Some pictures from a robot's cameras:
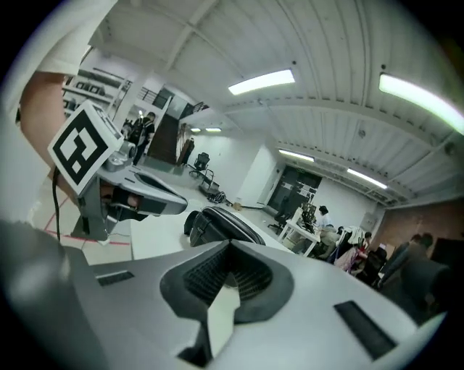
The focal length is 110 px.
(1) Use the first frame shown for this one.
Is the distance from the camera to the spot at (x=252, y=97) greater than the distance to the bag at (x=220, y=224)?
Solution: yes
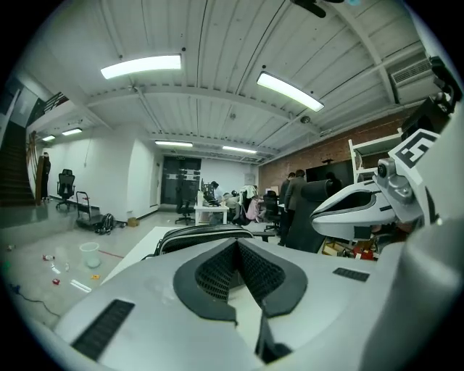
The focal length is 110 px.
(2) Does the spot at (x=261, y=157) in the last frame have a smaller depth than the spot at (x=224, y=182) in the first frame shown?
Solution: no
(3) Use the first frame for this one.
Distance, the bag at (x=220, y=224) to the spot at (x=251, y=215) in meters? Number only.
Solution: 3.66
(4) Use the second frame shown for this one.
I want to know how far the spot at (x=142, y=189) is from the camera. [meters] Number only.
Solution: 2.95
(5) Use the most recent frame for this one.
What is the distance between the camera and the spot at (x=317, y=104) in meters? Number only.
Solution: 1.29
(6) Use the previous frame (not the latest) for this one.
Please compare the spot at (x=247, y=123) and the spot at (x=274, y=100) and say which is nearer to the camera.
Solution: spot at (x=274, y=100)
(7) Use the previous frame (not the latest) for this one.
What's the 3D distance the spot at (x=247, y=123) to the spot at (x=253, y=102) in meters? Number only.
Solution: 1.26
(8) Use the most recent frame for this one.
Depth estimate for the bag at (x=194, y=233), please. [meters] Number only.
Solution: 0.23
